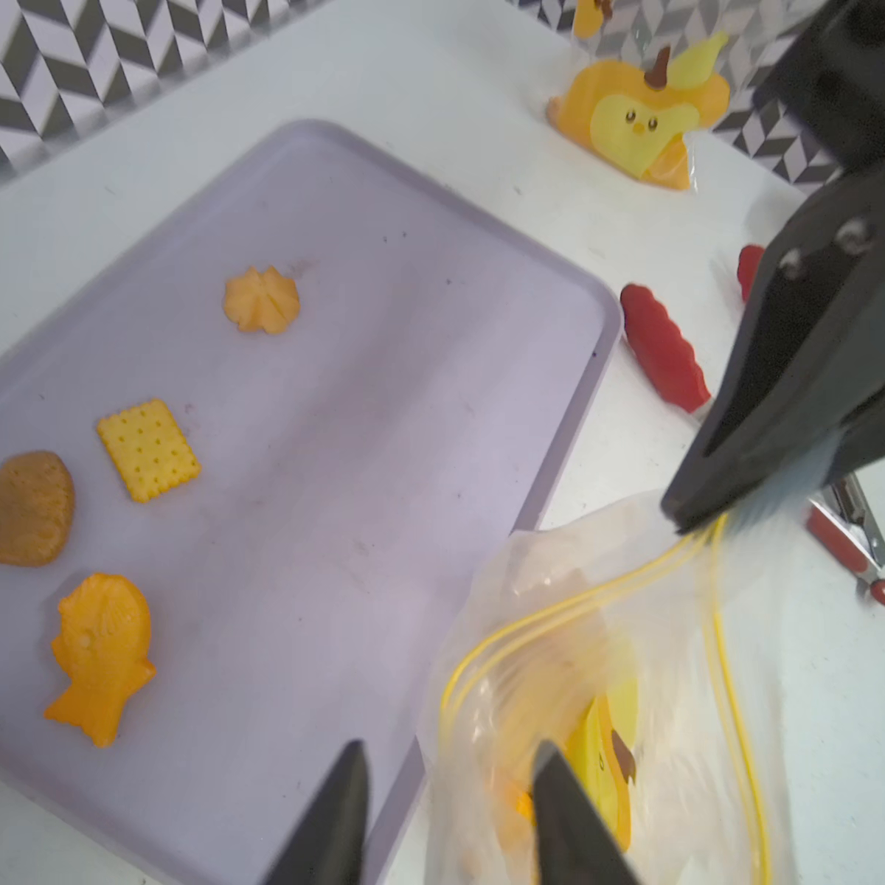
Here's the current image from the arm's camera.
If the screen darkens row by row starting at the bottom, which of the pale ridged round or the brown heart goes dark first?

The brown heart

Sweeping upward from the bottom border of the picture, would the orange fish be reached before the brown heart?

Yes

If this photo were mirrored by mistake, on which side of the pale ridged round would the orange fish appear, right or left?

Right

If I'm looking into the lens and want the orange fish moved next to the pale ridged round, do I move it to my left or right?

Left

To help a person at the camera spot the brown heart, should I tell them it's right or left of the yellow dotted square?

Left

